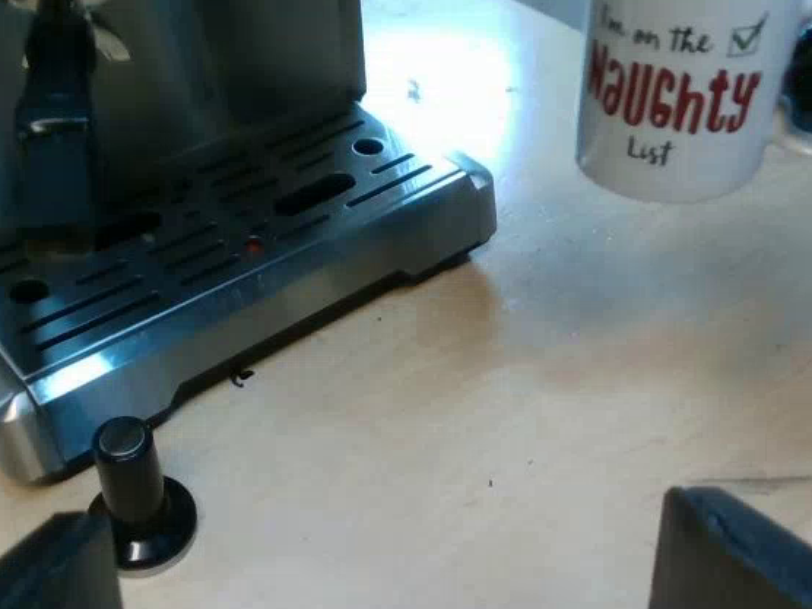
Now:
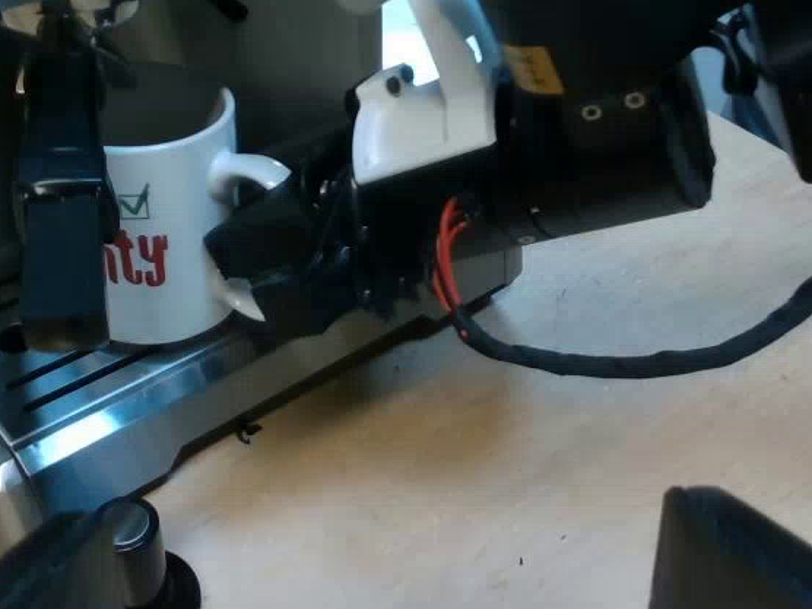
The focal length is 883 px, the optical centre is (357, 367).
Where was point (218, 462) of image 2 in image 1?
[214, 402]
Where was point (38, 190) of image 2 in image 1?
[35, 129]
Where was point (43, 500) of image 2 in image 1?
[52, 428]
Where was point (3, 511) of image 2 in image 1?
[18, 437]
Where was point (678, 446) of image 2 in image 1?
[640, 382]
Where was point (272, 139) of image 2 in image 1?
[260, 114]
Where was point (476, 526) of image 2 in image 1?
[450, 454]
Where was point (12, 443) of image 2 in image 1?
[24, 377]
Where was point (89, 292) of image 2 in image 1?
[78, 206]
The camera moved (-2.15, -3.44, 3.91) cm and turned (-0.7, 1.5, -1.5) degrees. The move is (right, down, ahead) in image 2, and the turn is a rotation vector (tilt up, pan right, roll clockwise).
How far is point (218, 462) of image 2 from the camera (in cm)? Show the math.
In image 1: (214, 402)
Lens distortion: small
With the camera's turn undone = (214, 402) rotated by (0.7, -1.5, 1.5) degrees = (190, 387)
Shift in y = 387 - 462 = -75 px
Pixels from centre = 387 - 367 = 20 px
Depth = (focal length · move down - pixels from centre · move ahead) / shift = (883 · (-3.44) - 20 · 3.91) / (-75) = (-3037.52 - 78.2) / (-75) = -3115.72 / (-75) = 41.5 cm
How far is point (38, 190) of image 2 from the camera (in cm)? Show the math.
In image 1: (35, 129)
Lens distortion: small
With the camera's turn undone = (35, 129) rotated by (0.7, -1.5, 1.5) degrees = (14, 106)
Shift in y = 106 - 190 = -84 px
Pixels from centre = 106 - 367 = -261 px
Depth = (focal length · move down - pixels from centre · move ahead) / shift = (883 · (-3.44) - (-261) · 3.91) / (-84) = (-3037.52 - (-1020.51)) / (-84) = -2017.01 / (-84) = 24.0 cm
